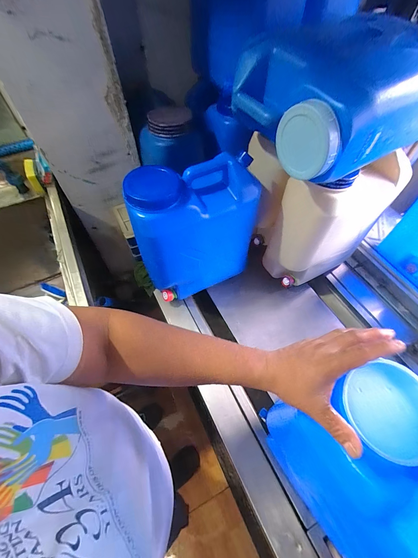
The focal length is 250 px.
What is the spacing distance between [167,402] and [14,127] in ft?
4.385

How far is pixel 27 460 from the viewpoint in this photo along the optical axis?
203 mm

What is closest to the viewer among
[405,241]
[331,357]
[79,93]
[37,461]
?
[37,461]

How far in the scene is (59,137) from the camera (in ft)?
2.319

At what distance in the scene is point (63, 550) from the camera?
18.6cm

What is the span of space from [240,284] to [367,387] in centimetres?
63.5

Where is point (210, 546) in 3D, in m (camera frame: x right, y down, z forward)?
(0.006, 1.097, 1.037)

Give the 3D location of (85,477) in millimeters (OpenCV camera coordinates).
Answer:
(-132, 212, 269)

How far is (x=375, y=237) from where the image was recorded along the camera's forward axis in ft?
3.529

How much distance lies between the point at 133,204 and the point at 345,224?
534mm

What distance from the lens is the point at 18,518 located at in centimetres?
19.1

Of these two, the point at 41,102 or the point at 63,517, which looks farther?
the point at 41,102

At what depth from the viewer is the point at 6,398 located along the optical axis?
0.204m

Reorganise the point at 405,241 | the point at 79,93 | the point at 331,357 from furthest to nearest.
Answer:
the point at 405,241 > the point at 79,93 > the point at 331,357

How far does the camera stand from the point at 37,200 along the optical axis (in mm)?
868

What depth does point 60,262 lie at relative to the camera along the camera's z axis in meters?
0.712

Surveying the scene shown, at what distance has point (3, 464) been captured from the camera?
0.186 meters

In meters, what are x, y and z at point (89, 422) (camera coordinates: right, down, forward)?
(-0.149, 0.178, 0.315)

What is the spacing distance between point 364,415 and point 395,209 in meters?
1.186

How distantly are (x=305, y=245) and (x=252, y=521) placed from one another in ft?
3.845

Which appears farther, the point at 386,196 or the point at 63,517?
the point at 386,196

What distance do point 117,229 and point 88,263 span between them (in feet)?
0.730

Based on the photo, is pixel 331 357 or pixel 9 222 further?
pixel 9 222
